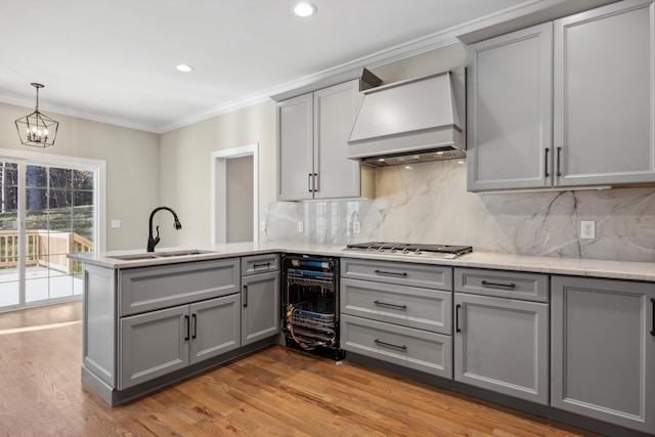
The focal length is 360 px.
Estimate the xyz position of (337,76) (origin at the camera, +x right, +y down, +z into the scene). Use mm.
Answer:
(85, -1244, 3150)

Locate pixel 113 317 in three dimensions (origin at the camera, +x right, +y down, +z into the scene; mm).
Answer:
(-1286, 595, 2160)

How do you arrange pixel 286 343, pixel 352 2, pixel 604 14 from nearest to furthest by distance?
pixel 604 14
pixel 352 2
pixel 286 343

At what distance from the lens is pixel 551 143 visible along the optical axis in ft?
7.22

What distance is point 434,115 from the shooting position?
2559mm

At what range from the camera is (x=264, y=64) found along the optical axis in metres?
3.52

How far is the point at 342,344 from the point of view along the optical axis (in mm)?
2826

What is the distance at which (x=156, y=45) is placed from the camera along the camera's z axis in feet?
10.2

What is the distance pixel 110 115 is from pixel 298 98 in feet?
10.6

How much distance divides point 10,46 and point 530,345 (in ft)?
15.0

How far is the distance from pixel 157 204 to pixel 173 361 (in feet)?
12.8

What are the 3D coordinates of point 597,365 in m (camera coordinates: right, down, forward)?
(1.40, 0.77, 1.88)

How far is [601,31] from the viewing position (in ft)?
6.72

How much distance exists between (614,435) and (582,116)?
68.8 inches

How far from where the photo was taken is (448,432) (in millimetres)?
1947

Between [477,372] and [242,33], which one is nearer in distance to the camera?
[477,372]

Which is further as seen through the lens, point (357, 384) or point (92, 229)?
point (92, 229)

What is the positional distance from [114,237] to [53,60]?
2591mm

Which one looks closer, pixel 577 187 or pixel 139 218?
pixel 577 187

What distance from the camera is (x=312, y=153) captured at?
11.1 ft

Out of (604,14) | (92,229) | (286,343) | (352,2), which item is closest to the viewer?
(604,14)

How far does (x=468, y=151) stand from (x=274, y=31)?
5.84ft

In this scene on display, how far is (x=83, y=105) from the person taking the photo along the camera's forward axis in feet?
15.4
